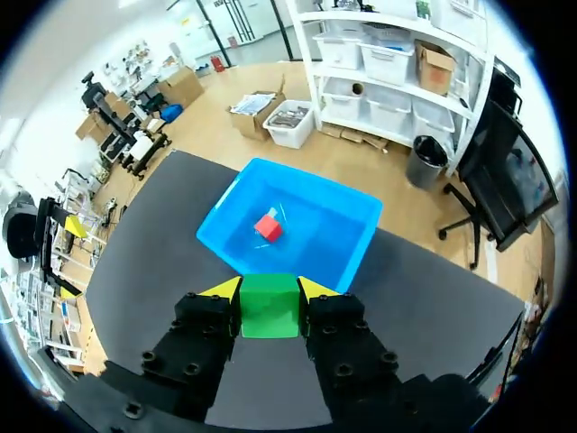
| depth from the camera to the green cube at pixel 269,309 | 3.7 inches |
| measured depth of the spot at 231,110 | 54.7 inches |
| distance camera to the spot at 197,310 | 2.8 inches |
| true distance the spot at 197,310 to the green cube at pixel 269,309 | 1.6 inches |
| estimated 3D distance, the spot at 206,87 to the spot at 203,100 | 22.8 inches |
